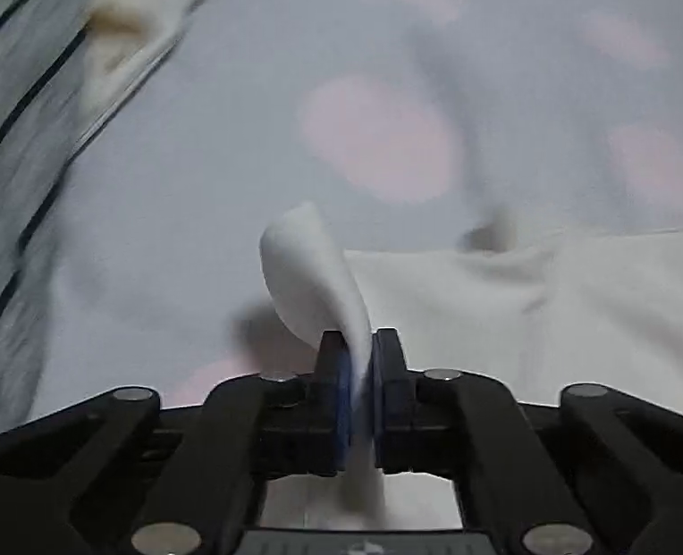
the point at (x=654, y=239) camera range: 285 mm
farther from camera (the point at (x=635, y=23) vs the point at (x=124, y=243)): The point at (x=635, y=23)
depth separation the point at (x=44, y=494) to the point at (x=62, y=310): 127 mm
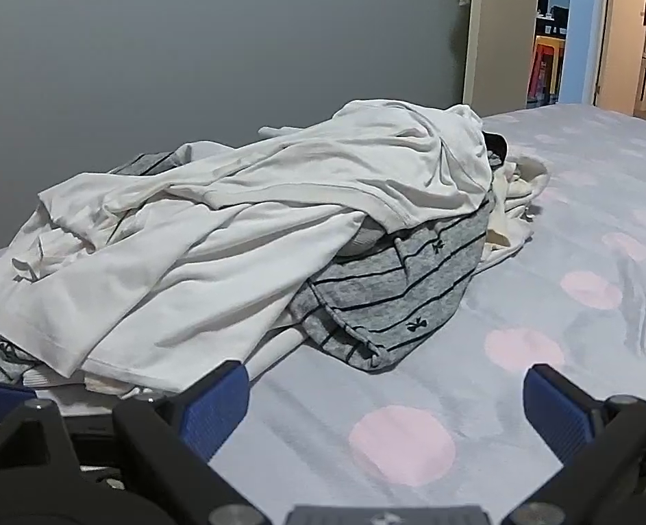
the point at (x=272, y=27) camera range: 1702 mm
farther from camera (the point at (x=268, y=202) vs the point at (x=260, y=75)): The point at (x=260, y=75)
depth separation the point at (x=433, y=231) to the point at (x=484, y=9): 1527 mm
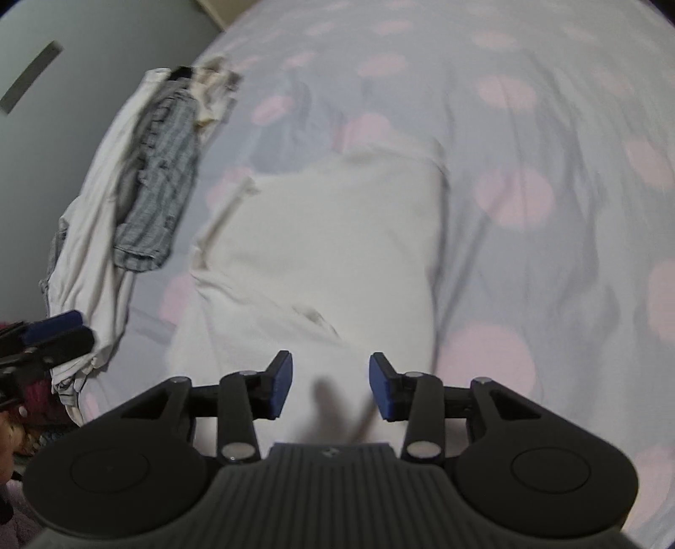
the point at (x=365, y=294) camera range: 224 mm
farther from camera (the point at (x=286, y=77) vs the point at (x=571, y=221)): The point at (x=286, y=77)
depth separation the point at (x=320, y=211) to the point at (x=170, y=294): 64 mm
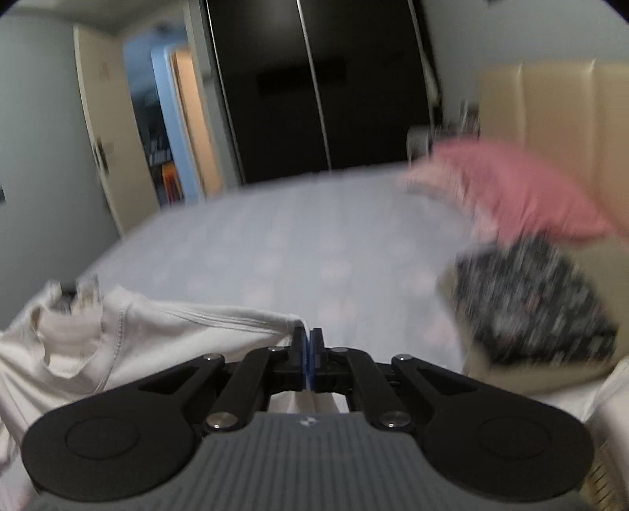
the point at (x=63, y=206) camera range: 1473 mm
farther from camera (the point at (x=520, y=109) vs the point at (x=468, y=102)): The point at (x=468, y=102)
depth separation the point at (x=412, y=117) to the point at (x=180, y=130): 1172 mm
